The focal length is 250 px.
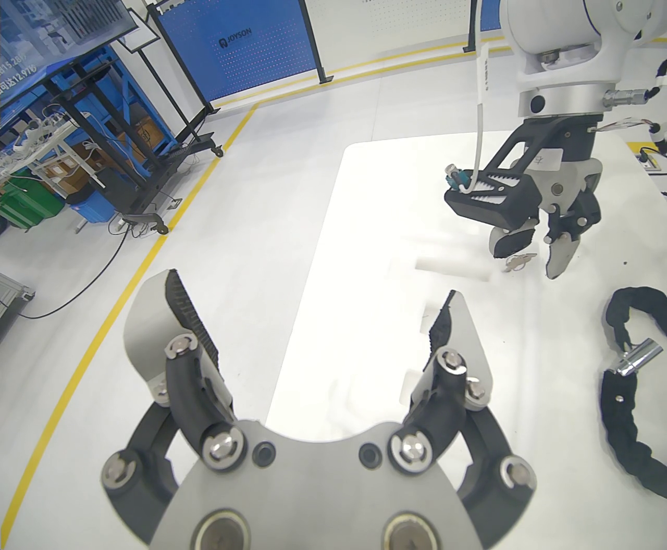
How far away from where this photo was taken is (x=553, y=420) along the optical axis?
25.3 centimetres

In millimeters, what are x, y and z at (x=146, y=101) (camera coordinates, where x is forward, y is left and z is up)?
(2387, 1753, 1813)

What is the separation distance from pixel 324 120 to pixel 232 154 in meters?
0.892

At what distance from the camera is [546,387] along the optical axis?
0.271 metres

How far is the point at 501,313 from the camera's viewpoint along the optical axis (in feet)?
0.969

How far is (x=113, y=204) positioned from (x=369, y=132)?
1962 millimetres

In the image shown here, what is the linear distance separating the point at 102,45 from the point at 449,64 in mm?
2706

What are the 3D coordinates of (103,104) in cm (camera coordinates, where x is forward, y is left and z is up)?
(163.0, 153.4, 124.6)

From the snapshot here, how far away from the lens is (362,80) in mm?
2370

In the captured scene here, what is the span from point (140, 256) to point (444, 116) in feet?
7.800

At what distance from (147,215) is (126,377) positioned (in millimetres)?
1164

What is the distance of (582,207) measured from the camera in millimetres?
215

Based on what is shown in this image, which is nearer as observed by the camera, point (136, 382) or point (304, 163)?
point (136, 382)

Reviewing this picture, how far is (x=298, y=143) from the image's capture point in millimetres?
2026

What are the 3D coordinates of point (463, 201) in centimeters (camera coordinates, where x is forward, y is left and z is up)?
(21.1, -12.4, 6.8)

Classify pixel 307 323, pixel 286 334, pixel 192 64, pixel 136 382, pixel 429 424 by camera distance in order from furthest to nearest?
1. pixel 192 64
2. pixel 136 382
3. pixel 286 334
4. pixel 307 323
5. pixel 429 424

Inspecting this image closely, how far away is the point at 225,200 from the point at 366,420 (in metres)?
1.917

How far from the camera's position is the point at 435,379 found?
0.079m

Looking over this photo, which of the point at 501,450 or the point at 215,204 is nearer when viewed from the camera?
the point at 501,450

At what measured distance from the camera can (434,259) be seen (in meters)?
0.367

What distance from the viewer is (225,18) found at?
230.4 centimetres

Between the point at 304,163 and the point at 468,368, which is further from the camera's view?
the point at 304,163

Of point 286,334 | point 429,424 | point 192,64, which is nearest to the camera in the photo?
point 429,424
